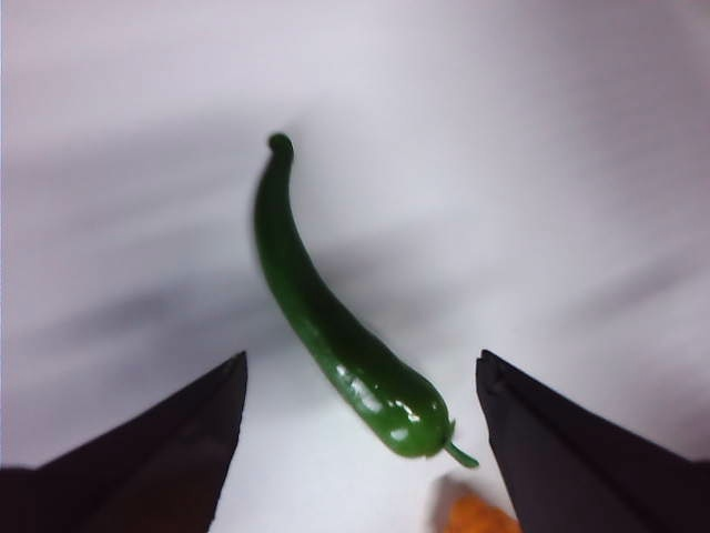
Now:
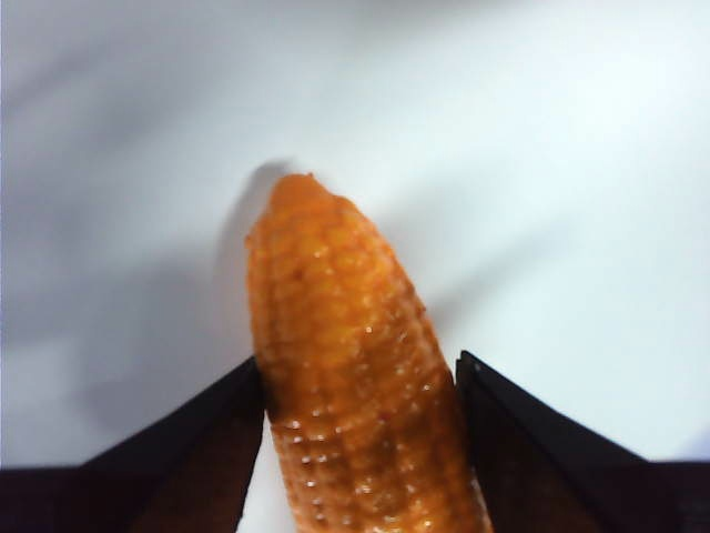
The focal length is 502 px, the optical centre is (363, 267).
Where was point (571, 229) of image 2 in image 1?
out of view
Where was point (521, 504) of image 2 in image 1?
on the gripper
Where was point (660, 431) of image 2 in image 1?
out of view
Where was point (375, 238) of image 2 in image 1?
out of view
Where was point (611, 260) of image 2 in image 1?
out of view
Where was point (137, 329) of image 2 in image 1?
out of view
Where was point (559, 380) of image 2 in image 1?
out of view
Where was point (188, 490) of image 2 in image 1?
on the gripper
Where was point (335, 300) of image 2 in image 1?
out of view
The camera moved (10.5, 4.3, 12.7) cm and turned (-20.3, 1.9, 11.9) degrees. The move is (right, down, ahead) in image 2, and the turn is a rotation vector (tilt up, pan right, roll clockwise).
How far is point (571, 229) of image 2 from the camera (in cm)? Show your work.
Match in image 1: out of view, so can't triangulate
Depth by eye: about 16.8 cm
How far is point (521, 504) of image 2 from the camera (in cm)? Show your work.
Match in image 1: it moves with the camera, so can't triangulate
Depth by eye: about 9.2 cm
